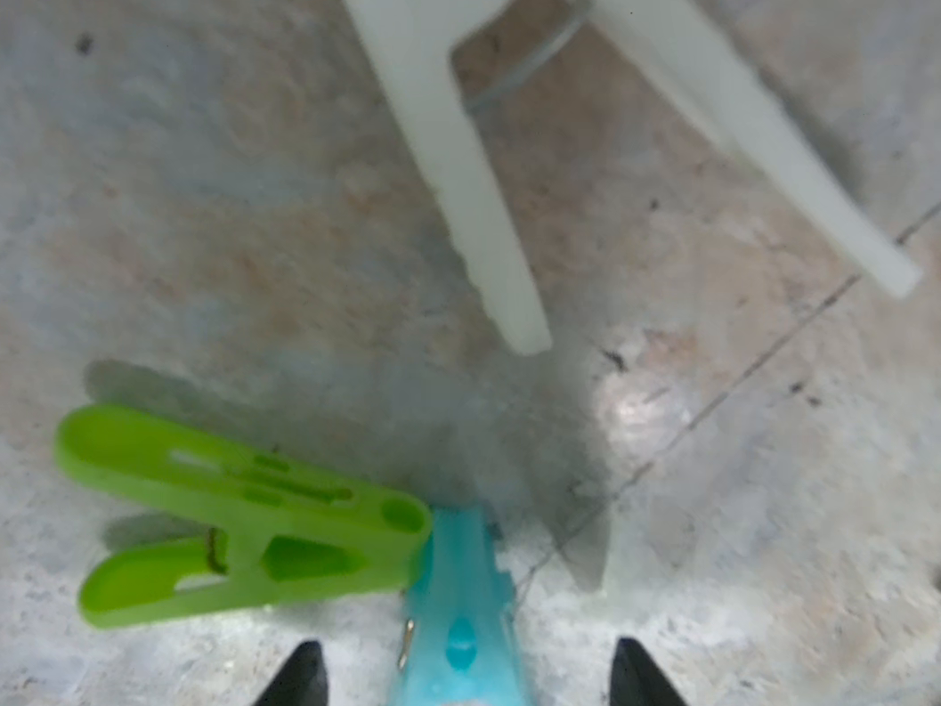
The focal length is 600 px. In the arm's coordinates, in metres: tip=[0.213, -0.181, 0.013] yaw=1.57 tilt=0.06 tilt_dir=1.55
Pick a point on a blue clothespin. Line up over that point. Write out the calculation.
Blue clothespin: at (457, 653)
Spot straight below the gripper: (467, 664)
Gap right in the image ≈ -0.001 m
Gap up in the image ≈ 0.009 m
Image right, in the arm's axes = (cos(yaw), sin(yaw)) = (cos(1.57), sin(1.57)) = (0.001, 1.000)
Image up, in the arm's axes = (-sin(yaw), cos(yaw)) = (-1.000, 0.001)
Move = gap right × image right + gap up × image up = -0.001 × (0.001, 1.000) + 0.009 × (-1.000, 0.001) = (-0.009, -0.001) m
Target = tip + move = (0.213, -0.181) + (-0.009, -0.001) = (0.204, -0.182) m
Distance to move = √((-0.009)² + (-0.001)²) = 0.009 m
Already lined up (within 0.02 m)? 0.009 < 0.02, so yes
